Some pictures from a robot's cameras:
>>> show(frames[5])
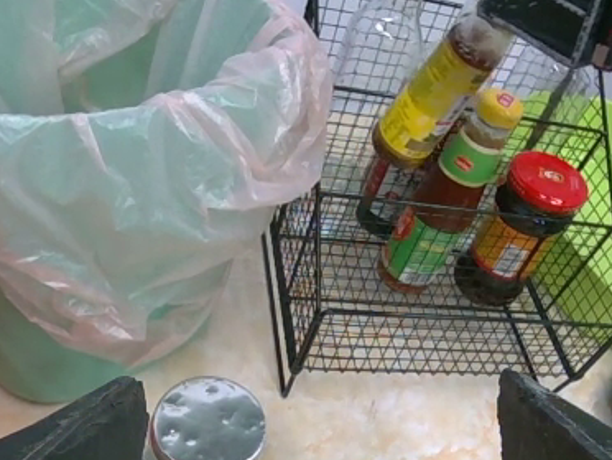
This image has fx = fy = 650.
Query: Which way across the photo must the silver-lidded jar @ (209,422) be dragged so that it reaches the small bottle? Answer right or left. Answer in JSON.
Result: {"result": "right"}
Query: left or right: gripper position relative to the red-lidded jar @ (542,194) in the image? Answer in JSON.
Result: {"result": "left"}
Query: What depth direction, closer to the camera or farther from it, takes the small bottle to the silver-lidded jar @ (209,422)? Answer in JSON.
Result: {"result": "closer"}
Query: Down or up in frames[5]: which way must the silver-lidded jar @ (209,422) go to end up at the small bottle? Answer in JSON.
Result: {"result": "up"}
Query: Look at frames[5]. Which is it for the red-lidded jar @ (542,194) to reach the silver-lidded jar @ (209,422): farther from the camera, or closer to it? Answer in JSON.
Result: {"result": "closer"}
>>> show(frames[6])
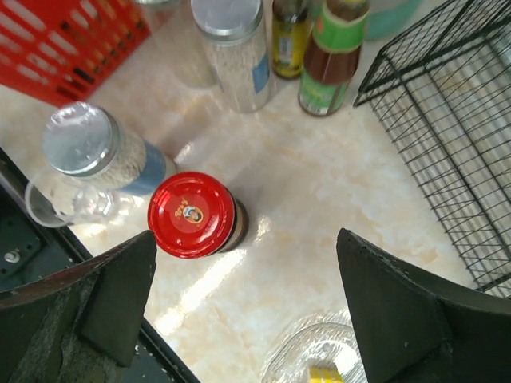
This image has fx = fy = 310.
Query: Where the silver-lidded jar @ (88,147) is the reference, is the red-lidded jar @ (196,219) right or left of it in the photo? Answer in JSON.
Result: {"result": "right"}
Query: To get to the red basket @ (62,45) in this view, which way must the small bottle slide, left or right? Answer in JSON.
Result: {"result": "left"}
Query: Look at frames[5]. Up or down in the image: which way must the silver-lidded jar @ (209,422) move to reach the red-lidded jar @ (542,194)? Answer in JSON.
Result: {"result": "up"}
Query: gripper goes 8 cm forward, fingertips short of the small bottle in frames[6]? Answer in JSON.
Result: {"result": true}
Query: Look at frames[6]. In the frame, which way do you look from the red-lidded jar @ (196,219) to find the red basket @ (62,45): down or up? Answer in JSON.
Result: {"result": "up"}
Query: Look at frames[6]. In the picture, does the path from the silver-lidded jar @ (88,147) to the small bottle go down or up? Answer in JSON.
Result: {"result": "up"}
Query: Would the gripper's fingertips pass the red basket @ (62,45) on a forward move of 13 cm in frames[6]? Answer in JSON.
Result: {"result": false}
